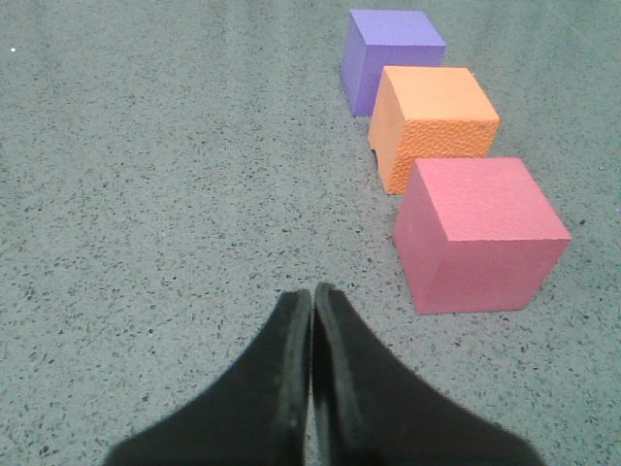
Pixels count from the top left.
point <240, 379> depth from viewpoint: 7.7 centimetres
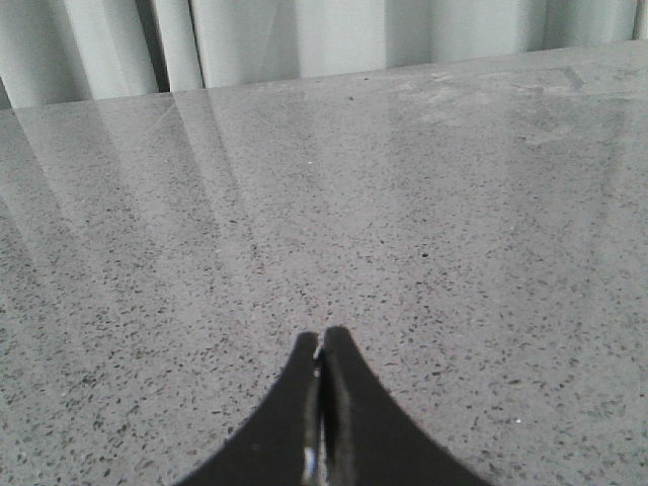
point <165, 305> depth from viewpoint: 25.1 centimetres
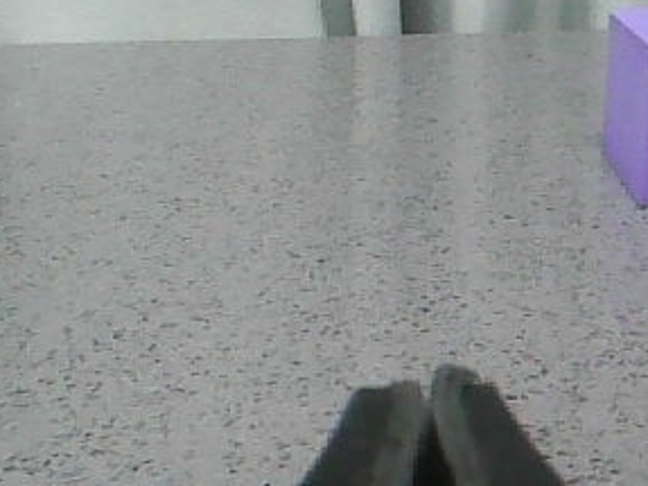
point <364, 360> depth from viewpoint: 30.7 centimetres
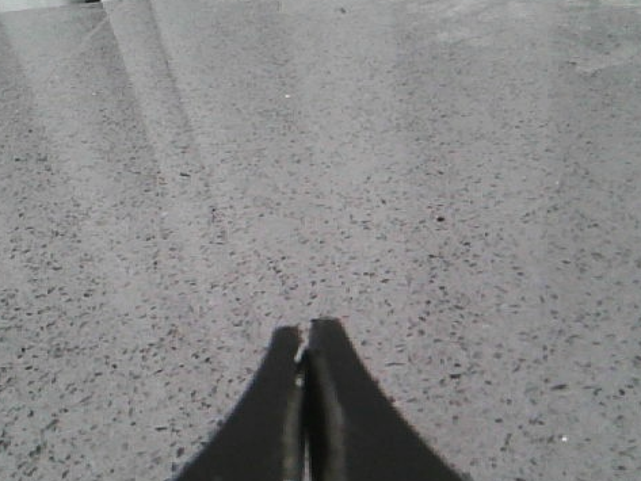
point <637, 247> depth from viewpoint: 23.9 centimetres
